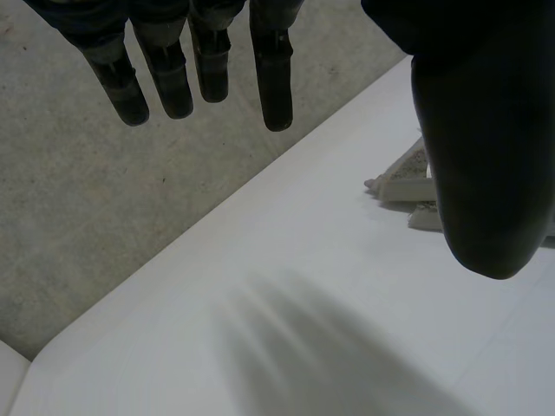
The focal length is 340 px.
Where along the depth axis is the spot at 127,243, counting from the camera in meters?
=> Looking through the camera, the spot at 127,243 is about 0.608 m away.
How far are the spot at 112,197 and the spot at 133,243 from each other in meters?
=> The real-world distance between the spot at 112,197 and the spot at 133,243 is approximately 0.090 m.
Find the distance between the spot at 133,243 and the camera. Answer in meters.
=> The camera is separated from the spot at 133,243 by 0.612 m.
Give me the depth of the spot at 114,309. Answer in meters.
=> The spot at 114,309 appears at a camera distance of 0.529 m.
How far off is the spot at 62,94 from whoever took this picture in meters?
=> The z-distance from the camera to the spot at 62,94 is 0.532 m.
